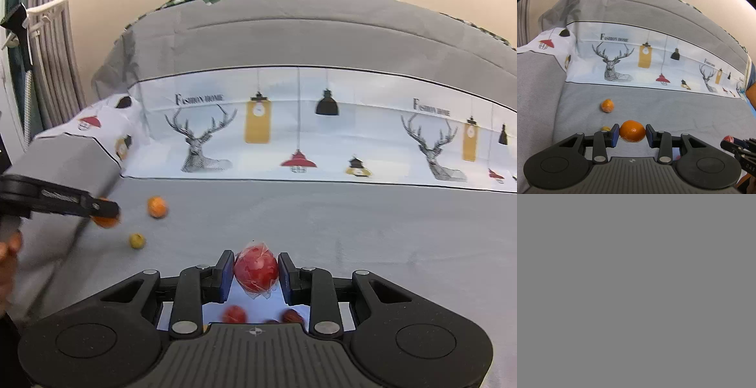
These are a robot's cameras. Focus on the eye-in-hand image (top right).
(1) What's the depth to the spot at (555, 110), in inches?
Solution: From where the picture was taken, the spot at (555, 110) is about 9.9 in away.
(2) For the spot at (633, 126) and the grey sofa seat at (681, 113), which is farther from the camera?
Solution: Between the spot at (633, 126) and the grey sofa seat at (681, 113), the one lying at greater depth is the grey sofa seat at (681, 113).
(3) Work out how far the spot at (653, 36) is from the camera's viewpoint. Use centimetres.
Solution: The spot at (653, 36) lies at roughly 46.6 cm from the camera.
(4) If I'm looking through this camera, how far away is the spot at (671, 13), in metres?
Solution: In this image, the depth of the spot at (671, 13) is roughly 0.404 m.
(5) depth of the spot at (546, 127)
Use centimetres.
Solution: The camera is separated from the spot at (546, 127) by 20.0 cm.
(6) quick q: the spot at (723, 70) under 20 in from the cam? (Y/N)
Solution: N.
